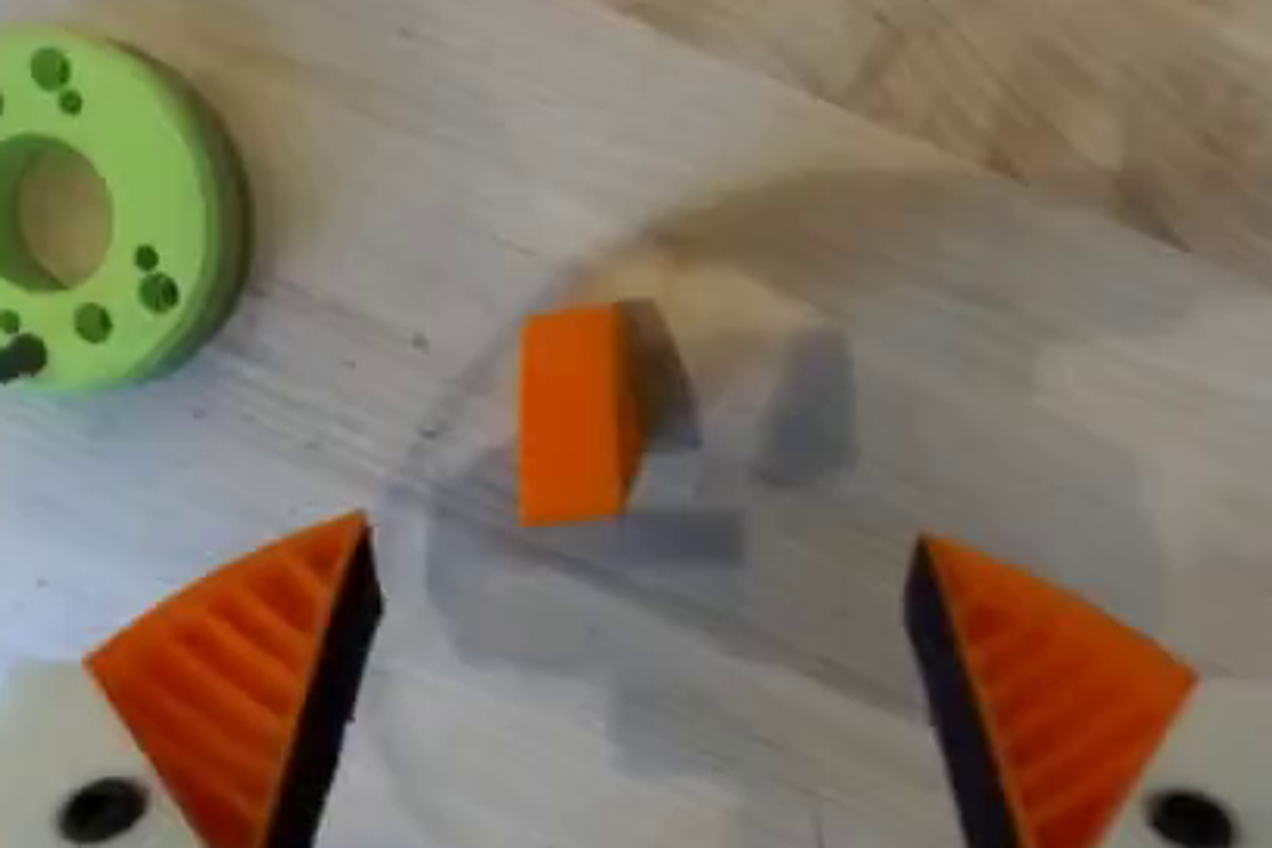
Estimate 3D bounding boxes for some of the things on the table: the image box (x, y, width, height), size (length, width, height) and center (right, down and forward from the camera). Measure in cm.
- orange block: [518, 306, 124, 221], [3.9, 2.3, 8.7], [-1.0, -0.6, 25.7] cm

